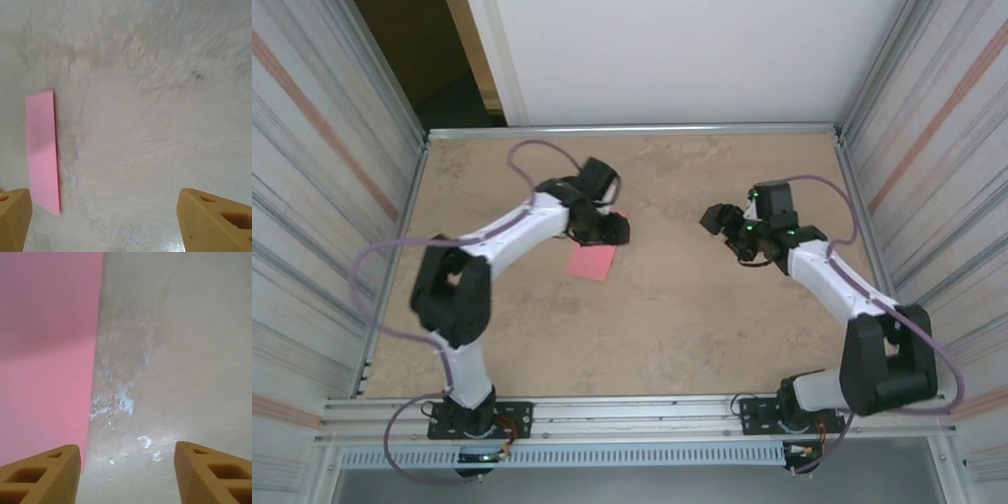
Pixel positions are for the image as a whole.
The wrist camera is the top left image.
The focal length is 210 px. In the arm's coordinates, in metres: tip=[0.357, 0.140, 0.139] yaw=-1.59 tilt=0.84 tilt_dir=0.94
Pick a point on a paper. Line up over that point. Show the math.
Paper: at (43, 150)
Where the gripper would land: (201, 158)
Offset right in the picture ≈ -0.259 m
Offset up in the picture ≈ -0.021 m (measured in the arm's xy plane; from this camera angle, the point appears above the landing spot)
Picture right, in the arm's axes = (cos(yaw), sin(yaw)) = (cos(-1.59), sin(-1.59)) = (-0.019, -1.000)
Picture up, in the arm's axes = (-sin(yaw), cos(yaw)) = (1.000, -0.019)
Move = offset right * picture right + offset up * picture up = -0.259 * (-0.019, -1.000) + (-0.021) * (1.000, -0.019) = (-0.016, 0.259) m
New position = tip + move = (0.357, 0.140) + (-0.016, 0.259) = (0.341, 0.399) m
Length of the move = sqrt((-0.016)^2 + 0.259^2) = 0.259 m
Lined up already (within 0.02 m)? 0.259 >= 0.02, so no
